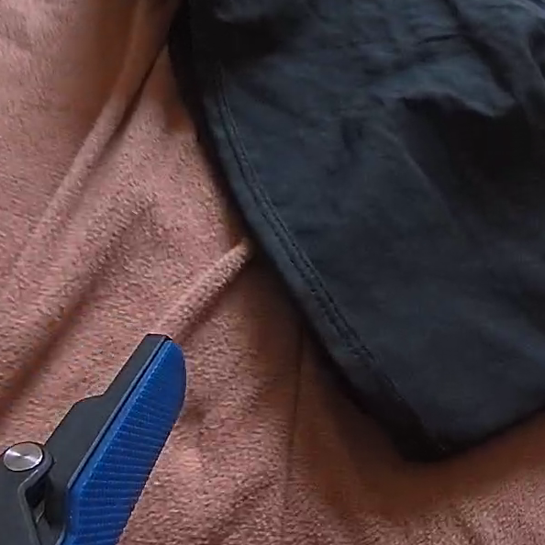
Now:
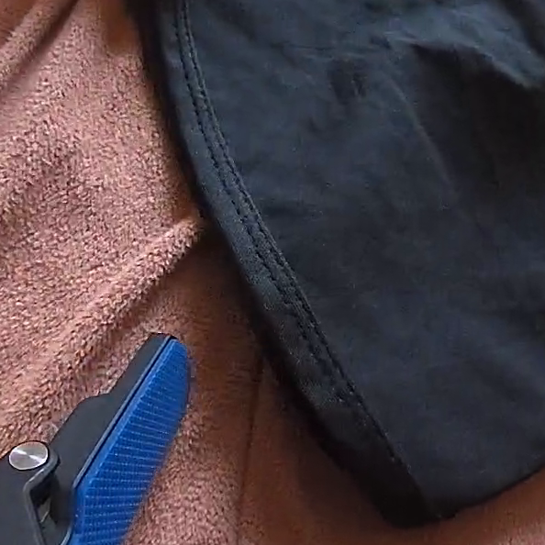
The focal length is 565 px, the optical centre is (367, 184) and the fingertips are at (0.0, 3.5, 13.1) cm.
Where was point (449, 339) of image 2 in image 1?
[444, 315]
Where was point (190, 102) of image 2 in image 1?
[235, 162]
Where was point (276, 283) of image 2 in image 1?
[305, 278]
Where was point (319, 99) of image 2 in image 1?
[332, 150]
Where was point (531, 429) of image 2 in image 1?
[523, 383]
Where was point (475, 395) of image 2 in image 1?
[471, 355]
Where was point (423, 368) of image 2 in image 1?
[424, 335]
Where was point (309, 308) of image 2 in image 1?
[330, 294]
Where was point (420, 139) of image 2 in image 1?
[413, 170]
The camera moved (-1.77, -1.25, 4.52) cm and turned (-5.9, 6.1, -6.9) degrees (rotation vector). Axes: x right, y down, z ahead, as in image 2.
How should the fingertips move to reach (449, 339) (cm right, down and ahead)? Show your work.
Match in image 1: (444, 315)
Lens distortion: small
With the camera's turn undone = (444, 315) rotated by (5.9, -6.1, 6.9) degrees = (370, 259)
Disparity in y = 259 - 339 = -80 px
Pixels from centre = 259 - 184 = 75 px
Depth = (focal length * move down - pixels from centre * move ahead) / disparity = (565 * (-1.25) - 75 * 4.52) / (-80) = (-706.25 - 339) / (-80) = -1045.25 / (-80) = 13.1 cm
Right of the camera: about 2.0 cm
Down from the camera: about 3.7 cm
From the fingertips = (right, down, depth) - fingertips = (2.0, 3.7, 13.1) - (0.0, 3.5, 13.1) = (2.0, 0.2, 0.0) cm
Between the fingers? yes
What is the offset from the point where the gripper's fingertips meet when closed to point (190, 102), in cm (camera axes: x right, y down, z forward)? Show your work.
Match in image 1: (235, 162)
Lens distortion: too large to triangulate
Depth by eye: about 12.8 cm
Right of the camera: about -4.2 cm
Down from the camera: about -2.0 cm
From the fingertips = (right, down, depth) - fingertips = (-4.2, -2.0, 12.8) - (0.0, 3.5, 13.1) = (-4.2, -5.5, -0.3) cm
Between the fingers? no
